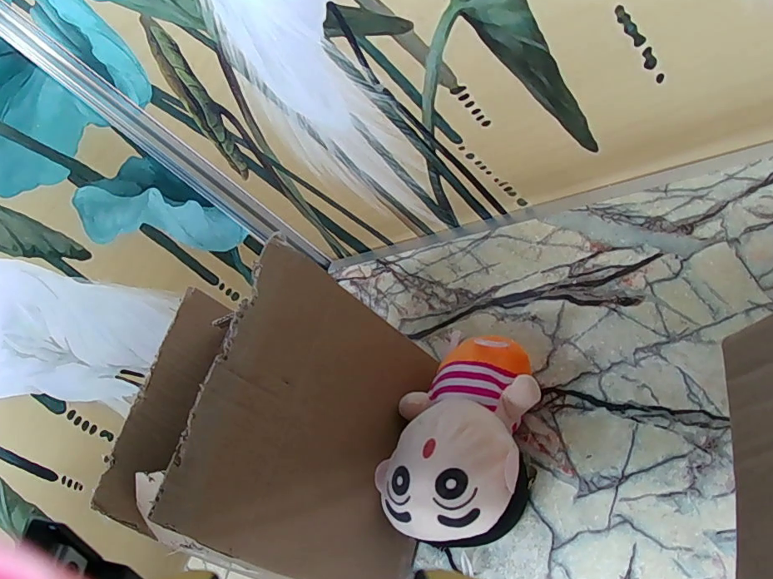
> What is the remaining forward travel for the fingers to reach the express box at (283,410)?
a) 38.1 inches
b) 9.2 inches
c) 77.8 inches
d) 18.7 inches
b)
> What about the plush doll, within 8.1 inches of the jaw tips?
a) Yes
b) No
b)
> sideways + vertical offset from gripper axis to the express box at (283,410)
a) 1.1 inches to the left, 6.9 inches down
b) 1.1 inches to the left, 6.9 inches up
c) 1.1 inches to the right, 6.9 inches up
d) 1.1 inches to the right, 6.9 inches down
a)
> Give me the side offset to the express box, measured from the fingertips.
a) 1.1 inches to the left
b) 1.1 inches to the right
a)
